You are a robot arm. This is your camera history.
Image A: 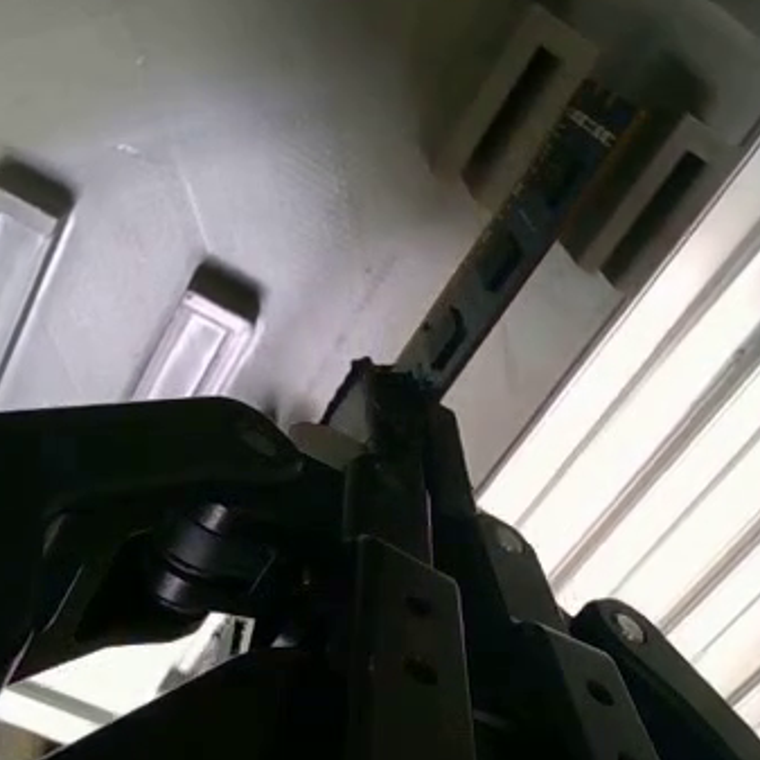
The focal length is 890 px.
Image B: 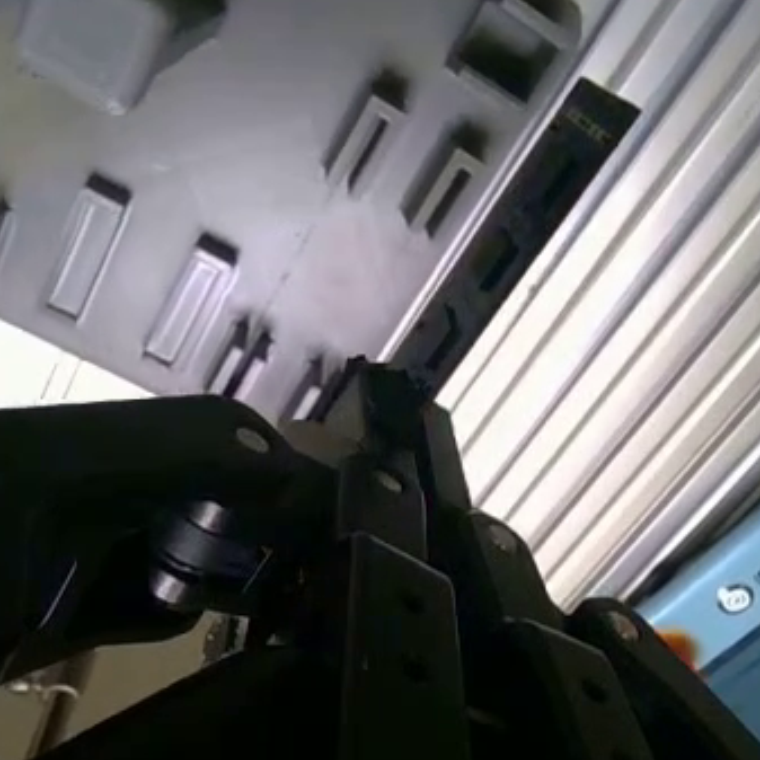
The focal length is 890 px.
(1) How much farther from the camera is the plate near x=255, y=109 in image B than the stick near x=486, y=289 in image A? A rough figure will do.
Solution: 18 cm
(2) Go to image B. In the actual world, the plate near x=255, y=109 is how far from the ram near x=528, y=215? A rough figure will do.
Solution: 22 cm
